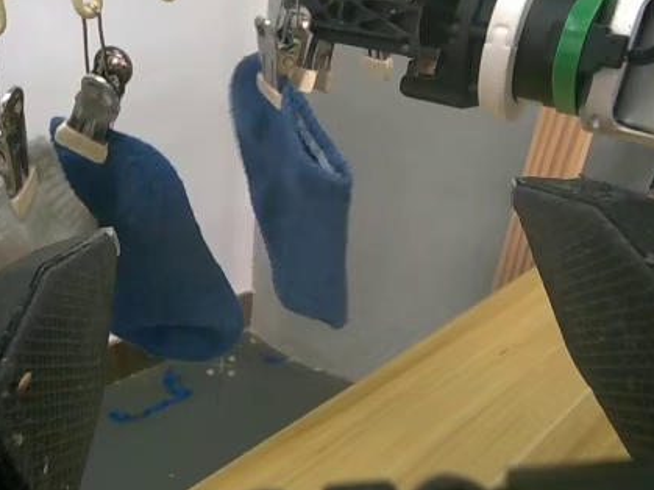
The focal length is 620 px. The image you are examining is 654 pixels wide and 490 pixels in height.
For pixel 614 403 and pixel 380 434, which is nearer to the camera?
pixel 614 403

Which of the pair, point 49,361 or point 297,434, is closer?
point 49,361

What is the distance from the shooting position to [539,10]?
0.712 ft

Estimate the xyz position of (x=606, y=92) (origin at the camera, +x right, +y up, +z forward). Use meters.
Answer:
(0.095, 0.052, 0.214)

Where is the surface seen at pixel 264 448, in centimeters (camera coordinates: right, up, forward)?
(-3.8, -12.0, 37.2)

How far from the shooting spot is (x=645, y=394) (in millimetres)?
76

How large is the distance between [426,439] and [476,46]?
26.1 cm

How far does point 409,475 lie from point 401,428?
0.04 metres

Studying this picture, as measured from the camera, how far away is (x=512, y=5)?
217mm

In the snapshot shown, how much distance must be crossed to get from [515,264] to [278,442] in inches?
13.85

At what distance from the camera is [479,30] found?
224 millimetres

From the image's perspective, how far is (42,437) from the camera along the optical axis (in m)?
0.07

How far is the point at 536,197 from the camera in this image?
3.97 inches

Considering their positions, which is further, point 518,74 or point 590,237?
point 518,74

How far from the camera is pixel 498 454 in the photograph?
40.0cm

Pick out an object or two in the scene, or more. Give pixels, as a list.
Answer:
- metal clip [280, 52]

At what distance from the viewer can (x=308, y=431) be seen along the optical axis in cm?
38.9

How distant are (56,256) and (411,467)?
33.5 centimetres
